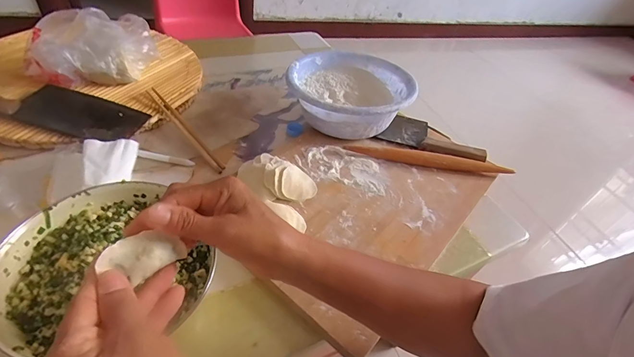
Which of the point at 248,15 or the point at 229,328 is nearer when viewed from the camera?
the point at 229,328

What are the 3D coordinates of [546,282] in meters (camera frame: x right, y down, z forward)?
(0.173, 0.078, 0.260)

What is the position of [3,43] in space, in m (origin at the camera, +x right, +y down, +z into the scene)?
(-0.631, -0.271, 0.693)

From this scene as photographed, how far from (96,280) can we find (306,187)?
1.128ft

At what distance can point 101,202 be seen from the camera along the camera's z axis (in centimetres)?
40.7

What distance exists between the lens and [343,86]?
2.208 feet

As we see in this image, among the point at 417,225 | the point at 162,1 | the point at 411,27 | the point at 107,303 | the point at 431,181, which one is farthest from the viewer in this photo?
the point at 411,27

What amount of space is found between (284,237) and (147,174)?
37.0cm

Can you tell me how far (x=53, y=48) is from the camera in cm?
59.0

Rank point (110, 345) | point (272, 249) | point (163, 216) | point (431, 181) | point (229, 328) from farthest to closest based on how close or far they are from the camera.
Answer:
point (431, 181), point (229, 328), point (272, 249), point (163, 216), point (110, 345)

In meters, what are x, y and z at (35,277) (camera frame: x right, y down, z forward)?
(-0.278, 0.098, 0.340)

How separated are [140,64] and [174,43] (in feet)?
0.54

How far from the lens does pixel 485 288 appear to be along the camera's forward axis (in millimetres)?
320

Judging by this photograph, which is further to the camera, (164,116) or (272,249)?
(164,116)

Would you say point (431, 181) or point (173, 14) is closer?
point (431, 181)

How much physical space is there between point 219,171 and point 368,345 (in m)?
0.34

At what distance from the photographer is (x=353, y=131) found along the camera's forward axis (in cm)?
60.8

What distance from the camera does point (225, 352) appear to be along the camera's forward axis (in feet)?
1.21

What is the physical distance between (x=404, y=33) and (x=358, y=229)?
1420 millimetres

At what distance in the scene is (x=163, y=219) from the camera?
23.8 cm

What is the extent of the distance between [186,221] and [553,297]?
0.26m

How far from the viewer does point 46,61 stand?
60.3 cm

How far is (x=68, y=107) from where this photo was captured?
0.58 meters
